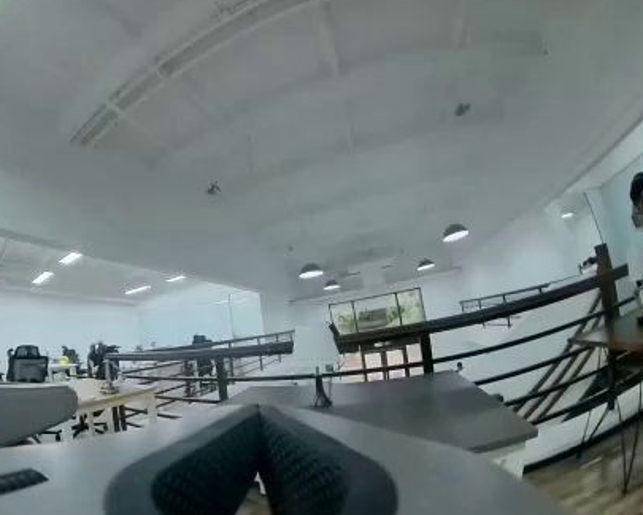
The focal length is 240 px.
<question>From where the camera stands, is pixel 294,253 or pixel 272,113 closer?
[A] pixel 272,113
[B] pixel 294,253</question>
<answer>[A] pixel 272,113</answer>
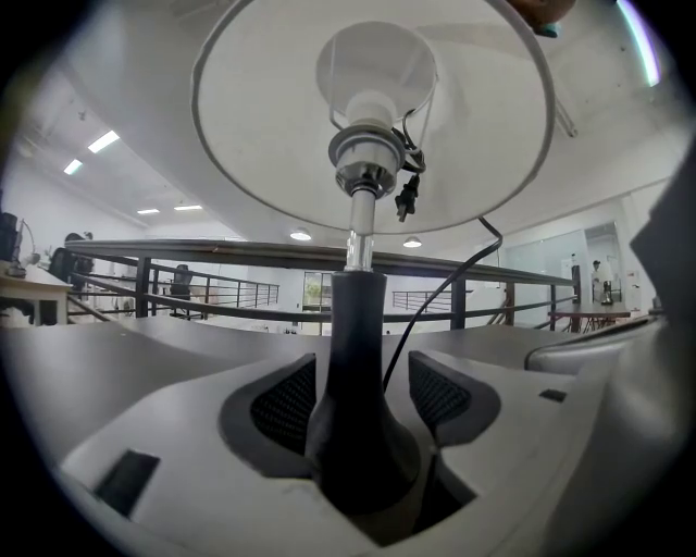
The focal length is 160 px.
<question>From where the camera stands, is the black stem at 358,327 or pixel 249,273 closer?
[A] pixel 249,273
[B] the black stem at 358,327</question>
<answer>[B] the black stem at 358,327</answer>
